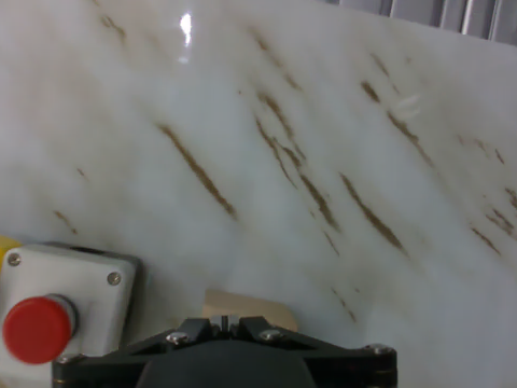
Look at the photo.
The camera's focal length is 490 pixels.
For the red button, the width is 33 millimeters.
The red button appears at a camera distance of 251 millimeters.
